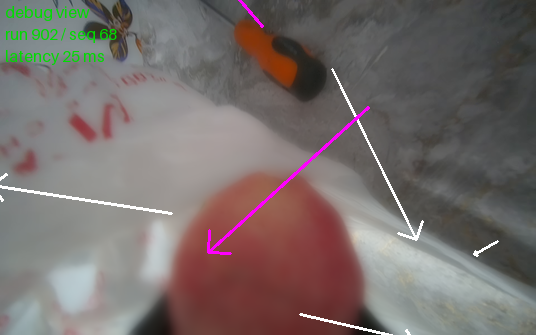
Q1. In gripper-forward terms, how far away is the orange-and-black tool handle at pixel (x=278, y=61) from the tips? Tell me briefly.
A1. I'd say 9.8 cm.

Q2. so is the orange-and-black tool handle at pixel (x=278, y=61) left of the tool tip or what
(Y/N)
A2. N

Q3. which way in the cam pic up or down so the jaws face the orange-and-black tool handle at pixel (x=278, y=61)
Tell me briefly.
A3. Up in the wrist-cam view.

